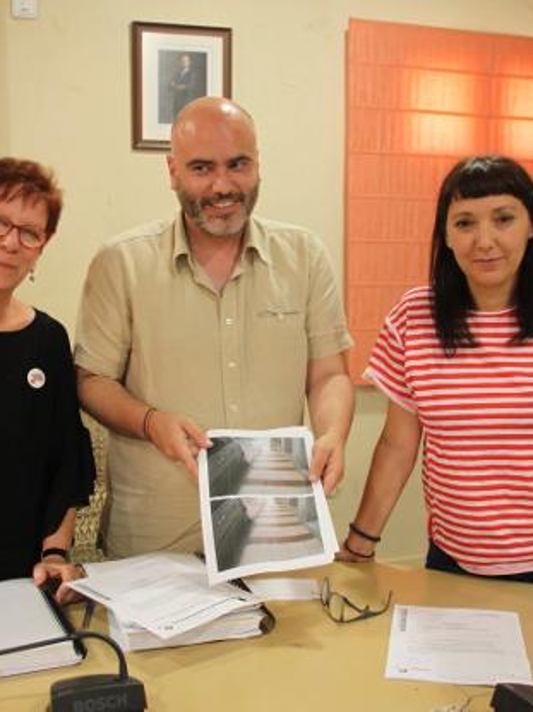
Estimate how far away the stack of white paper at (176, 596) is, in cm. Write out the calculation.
Endpoints: (70, 585), (259, 631)
True span ≈ 31.1 cm
Apparent span = √((259 - 70)² + (631 - 585)²) = 195 px
Focal length ≈ 860 px
Depth = focal length · true span / apparent span = 860 · 31.1 / 195 = 137.2 cm
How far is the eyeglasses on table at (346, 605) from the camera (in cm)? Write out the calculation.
Endpoints: (319, 595), (389, 609)
True span ≈ 12.3 cm
Apparent span = √((389 - 319)² + (609 - 595)²) = 71 px
Depth = focal length · true span / apparent span = 860 · 12.3 / 71 = 149.0 cm
